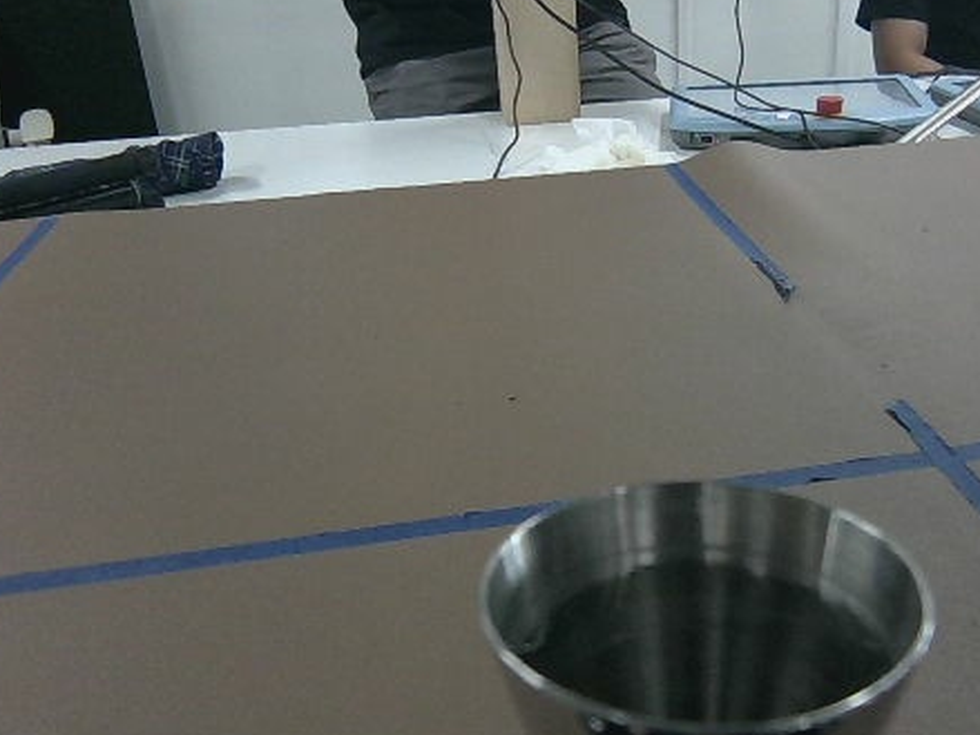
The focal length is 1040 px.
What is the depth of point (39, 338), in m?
0.493
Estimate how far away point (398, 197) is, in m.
0.678
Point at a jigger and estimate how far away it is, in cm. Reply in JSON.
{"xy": [706, 646], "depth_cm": 12.8}
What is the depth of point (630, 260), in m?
0.559
